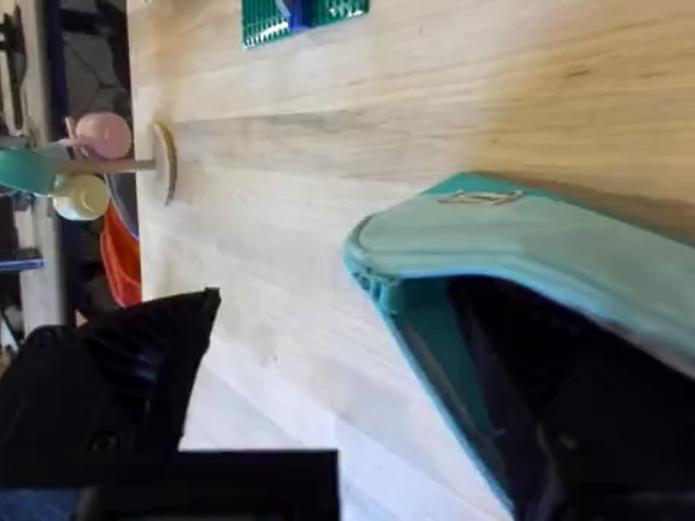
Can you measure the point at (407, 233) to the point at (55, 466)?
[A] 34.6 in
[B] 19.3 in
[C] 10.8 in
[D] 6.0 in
[D]
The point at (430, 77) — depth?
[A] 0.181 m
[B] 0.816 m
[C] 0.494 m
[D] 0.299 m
[D]
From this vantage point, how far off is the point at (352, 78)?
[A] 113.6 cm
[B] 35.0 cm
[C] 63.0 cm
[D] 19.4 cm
[B]
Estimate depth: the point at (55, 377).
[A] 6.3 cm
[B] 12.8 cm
[B]
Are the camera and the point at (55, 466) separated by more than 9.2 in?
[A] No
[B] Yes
[A]
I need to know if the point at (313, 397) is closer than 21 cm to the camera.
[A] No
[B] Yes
[A]
